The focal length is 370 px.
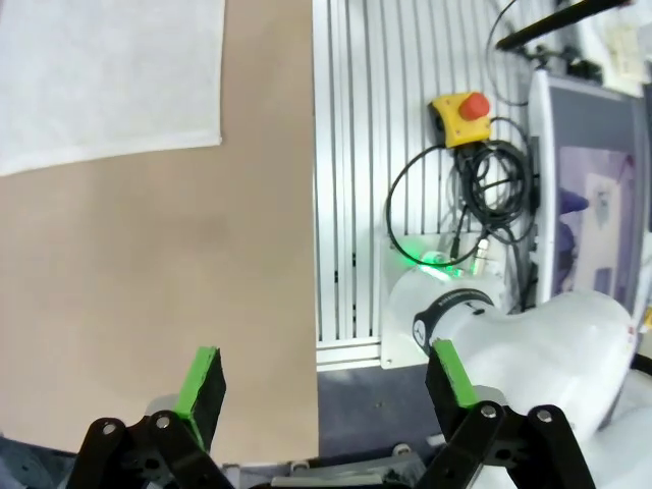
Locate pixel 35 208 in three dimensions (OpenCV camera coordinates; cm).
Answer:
(-37.5, -5.6, 37.2)

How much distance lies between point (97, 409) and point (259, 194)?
1.326ft

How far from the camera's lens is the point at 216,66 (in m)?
0.376

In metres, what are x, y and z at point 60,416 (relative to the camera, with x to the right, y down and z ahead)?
(-0.421, 0.263, 0.439)

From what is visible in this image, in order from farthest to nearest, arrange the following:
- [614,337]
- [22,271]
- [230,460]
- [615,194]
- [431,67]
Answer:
[615,194] → [431,67] → [230,460] → [22,271] → [614,337]

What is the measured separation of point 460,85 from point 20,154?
68.4 centimetres

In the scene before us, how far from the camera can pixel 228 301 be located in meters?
0.440

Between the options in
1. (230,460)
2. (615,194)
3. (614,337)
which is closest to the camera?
(614,337)

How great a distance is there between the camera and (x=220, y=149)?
39.9 cm

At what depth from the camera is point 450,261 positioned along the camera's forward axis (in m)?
0.571

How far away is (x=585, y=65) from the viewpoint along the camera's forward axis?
54.0cm

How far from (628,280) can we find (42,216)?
3.701 ft

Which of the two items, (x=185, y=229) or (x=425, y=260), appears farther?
(x=425, y=260)

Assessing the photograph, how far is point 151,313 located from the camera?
428 millimetres

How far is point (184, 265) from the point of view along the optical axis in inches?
16.60

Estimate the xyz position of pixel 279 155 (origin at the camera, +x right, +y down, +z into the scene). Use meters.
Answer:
(-0.051, -0.110, 0.411)

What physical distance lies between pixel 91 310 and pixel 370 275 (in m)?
0.432

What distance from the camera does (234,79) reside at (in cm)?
38.4

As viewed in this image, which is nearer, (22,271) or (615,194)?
(22,271)

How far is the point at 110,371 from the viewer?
1.432 ft

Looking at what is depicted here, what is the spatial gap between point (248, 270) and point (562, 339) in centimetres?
34.4

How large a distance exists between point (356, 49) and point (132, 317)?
51.2 centimetres

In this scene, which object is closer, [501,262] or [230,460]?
[230,460]
